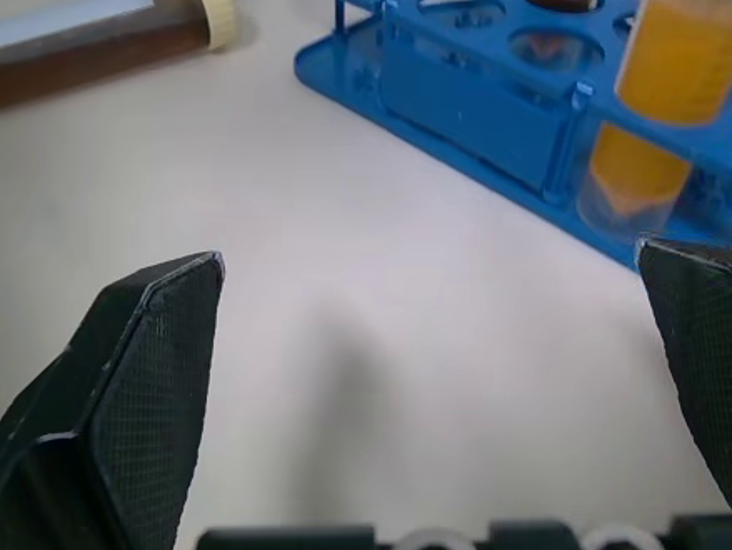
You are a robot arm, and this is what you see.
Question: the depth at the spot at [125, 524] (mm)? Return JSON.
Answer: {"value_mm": 66}

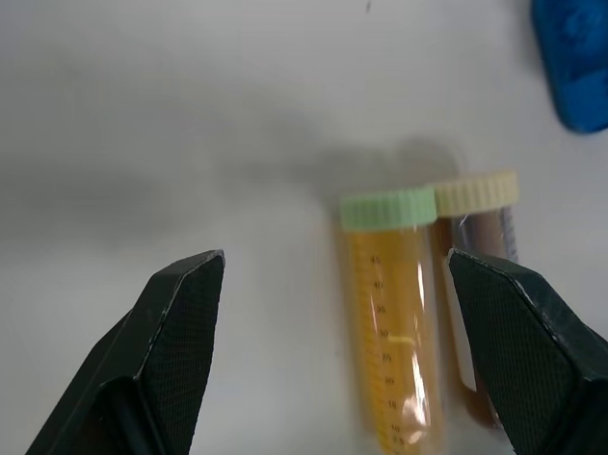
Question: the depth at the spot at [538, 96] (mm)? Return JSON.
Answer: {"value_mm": 184}

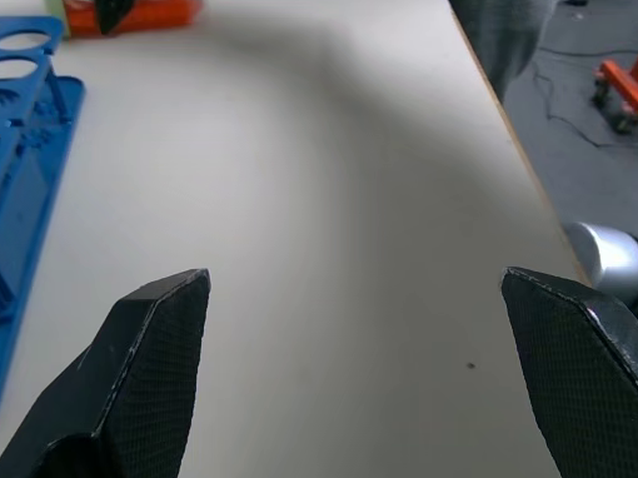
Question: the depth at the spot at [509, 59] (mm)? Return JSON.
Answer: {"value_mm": 673}

